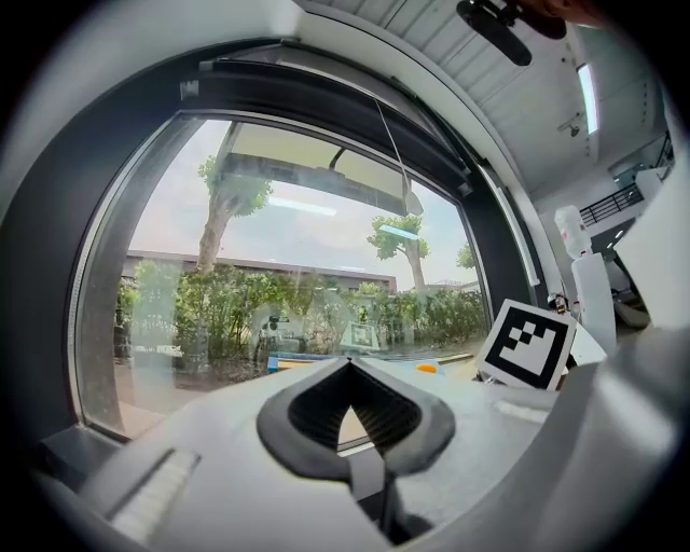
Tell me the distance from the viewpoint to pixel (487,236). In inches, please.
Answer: Somewhere near 16.6 inches.
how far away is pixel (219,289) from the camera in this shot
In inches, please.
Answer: About 8.4 inches.
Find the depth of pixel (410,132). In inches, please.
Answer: It's roughly 12.9 inches from the lens.
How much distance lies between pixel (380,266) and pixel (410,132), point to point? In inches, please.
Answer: Around 14.7 inches.
